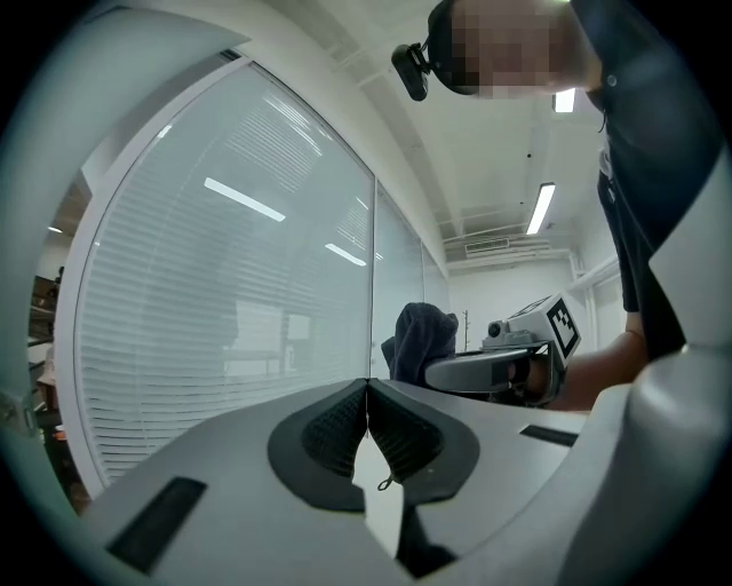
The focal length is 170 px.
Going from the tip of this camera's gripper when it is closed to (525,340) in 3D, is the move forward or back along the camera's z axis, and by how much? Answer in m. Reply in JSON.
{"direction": "forward", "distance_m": 0.022}

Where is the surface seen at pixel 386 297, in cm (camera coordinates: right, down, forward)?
(12.3, 1.2, 109.0)

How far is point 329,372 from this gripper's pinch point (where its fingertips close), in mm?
631

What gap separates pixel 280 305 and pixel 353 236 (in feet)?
1.747

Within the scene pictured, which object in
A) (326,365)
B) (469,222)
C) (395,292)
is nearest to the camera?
(326,365)

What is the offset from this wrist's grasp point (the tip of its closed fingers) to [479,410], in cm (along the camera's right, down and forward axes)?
(3.5, -0.9, -5.8)

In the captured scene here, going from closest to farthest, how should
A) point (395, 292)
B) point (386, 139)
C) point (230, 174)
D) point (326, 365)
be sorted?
point (230, 174) < point (326, 365) < point (395, 292) < point (386, 139)

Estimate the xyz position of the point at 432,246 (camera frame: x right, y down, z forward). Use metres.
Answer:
(0.957, -0.702, 2.361)

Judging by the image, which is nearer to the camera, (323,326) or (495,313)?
(323,326)

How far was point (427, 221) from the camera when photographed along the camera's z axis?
2241 millimetres

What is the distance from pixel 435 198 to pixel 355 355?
8.650 ft

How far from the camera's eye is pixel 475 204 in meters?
2.335

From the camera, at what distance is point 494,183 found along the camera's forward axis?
1.904 metres

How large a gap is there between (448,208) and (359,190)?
2252mm

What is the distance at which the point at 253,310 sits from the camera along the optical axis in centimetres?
45.1

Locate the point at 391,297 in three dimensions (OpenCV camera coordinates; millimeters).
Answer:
(169, 13, 1158)

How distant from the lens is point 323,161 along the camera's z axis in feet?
2.362

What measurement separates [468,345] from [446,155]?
3104mm

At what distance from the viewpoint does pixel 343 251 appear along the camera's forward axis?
0.803 meters

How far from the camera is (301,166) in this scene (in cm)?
61.5

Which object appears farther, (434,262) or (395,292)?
(434,262)

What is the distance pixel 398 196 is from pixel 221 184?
4.634 ft

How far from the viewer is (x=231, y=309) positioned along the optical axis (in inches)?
15.77

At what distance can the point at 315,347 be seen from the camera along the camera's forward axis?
62.0 centimetres

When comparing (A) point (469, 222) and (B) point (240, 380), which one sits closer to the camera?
(B) point (240, 380)

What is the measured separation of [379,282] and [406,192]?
122.6cm

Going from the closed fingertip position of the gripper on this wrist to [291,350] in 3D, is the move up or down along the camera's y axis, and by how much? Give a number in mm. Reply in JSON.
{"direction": "down", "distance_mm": 134}
